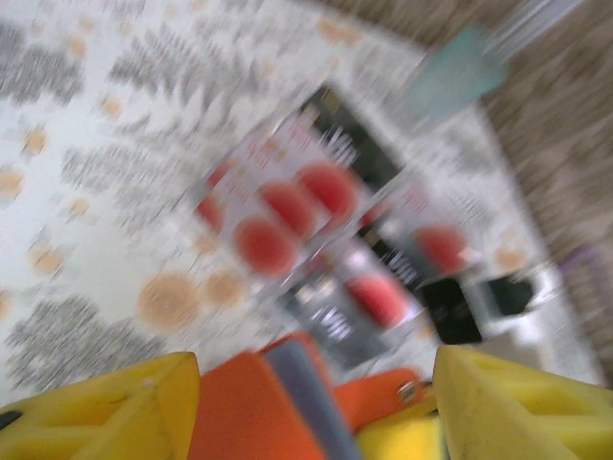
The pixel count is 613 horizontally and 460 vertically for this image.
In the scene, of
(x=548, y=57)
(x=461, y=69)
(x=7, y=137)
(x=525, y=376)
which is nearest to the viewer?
(x=525, y=376)

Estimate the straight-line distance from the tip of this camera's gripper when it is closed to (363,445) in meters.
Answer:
0.087

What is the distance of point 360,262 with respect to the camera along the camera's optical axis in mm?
282

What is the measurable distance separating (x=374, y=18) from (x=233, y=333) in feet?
1.786

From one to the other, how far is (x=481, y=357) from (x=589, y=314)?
67.6cm

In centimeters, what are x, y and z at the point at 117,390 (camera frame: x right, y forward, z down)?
(-3.7, 7.1, 3.1)

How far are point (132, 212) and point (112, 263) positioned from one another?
0.041 m

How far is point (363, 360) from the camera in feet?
0.987

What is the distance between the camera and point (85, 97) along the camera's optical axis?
0.286 metres

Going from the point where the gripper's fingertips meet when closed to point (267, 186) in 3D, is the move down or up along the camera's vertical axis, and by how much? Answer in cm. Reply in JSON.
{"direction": "up", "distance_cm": 6.7}

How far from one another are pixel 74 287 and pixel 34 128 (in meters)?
0.117

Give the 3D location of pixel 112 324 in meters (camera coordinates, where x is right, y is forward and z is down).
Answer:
(-0.127, 0.238, 0.060)

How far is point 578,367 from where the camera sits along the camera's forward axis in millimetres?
543

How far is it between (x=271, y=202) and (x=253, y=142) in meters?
0.046

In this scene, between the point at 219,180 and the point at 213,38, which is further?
the point at 213,38

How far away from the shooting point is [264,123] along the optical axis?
10.96 inches

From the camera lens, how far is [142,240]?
0.268m

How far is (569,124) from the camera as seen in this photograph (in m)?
0.627

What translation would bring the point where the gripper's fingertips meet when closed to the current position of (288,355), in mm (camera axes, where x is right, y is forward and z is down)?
(-11, 63, 18)

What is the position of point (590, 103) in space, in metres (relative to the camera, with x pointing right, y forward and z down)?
(0.458, 0.602, -0.208)

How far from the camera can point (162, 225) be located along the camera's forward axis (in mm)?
280

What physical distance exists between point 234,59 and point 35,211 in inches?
9.72

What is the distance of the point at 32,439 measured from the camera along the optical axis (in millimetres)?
58

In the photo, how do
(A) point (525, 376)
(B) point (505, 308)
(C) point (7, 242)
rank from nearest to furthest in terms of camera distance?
(A) point (525, 376), (B) point (505, 308), (C) point (7, 242)

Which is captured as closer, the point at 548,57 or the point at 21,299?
the point at 21,299

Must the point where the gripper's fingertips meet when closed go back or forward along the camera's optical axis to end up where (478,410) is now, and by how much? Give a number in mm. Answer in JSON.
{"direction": "back", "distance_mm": 24}

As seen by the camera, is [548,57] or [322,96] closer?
[322,96]
